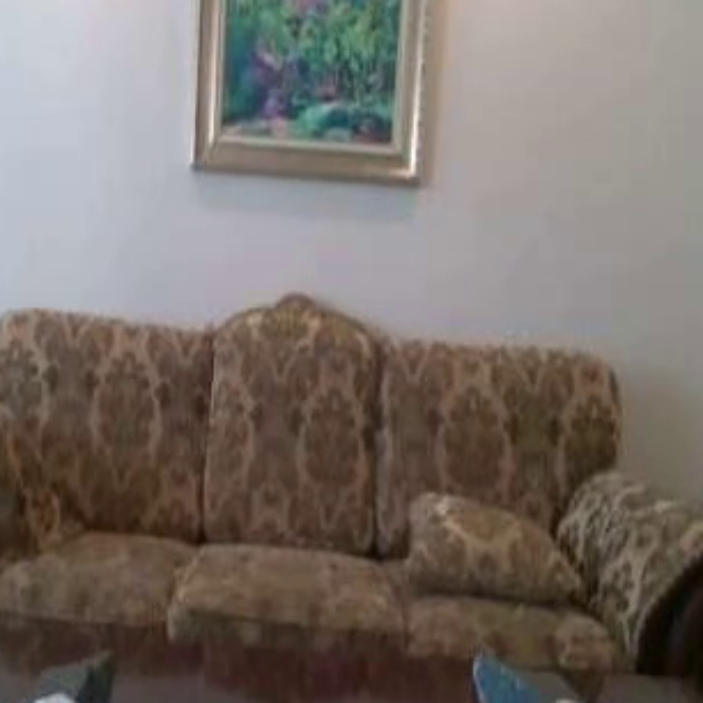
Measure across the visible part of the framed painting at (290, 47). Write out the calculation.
Physical span ≈ 77.6 cm
Edges: (200, 43), (425, 54)
Apparent span = √((425 - 200)² + (54 - 43)²) = 225 px
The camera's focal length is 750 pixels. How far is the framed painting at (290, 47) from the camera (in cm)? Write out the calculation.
Distance from the camera = focal length × physical span / apparent span = 750 × 77.6 / 225 = 258.7 cm
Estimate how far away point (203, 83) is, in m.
2.614
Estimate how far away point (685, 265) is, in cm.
256.9
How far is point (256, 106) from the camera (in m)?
2.615
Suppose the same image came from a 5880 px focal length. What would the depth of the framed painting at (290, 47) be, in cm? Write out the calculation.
Distance from the camera = focal length × physical span / apparent span = 5880 × 77.6 / 225 = 2027.9 cm
